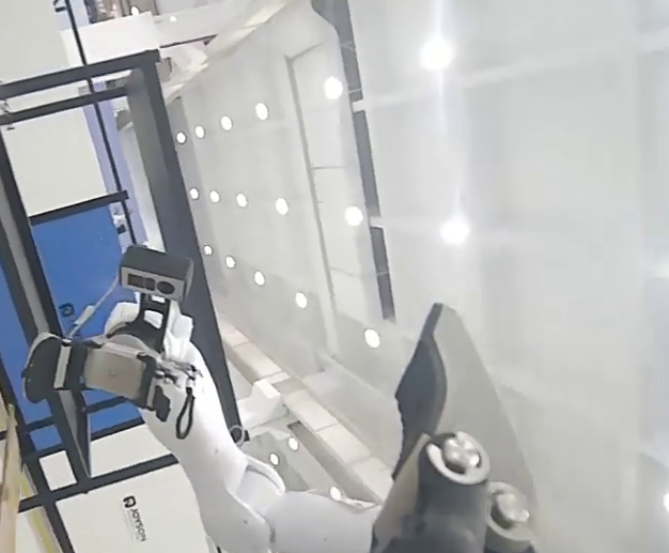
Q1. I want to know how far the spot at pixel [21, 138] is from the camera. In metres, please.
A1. I'd estimate 2.49 metres.

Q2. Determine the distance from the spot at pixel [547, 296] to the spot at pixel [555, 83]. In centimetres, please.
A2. Looks like 182 centimetres.

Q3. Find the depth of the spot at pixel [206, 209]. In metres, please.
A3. It's roughly 8.03 metres from the lens.

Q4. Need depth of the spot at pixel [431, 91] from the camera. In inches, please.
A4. The depth is 218 inches.

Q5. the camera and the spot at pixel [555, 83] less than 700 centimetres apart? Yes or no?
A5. yes

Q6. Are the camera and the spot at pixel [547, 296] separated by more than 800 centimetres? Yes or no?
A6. no

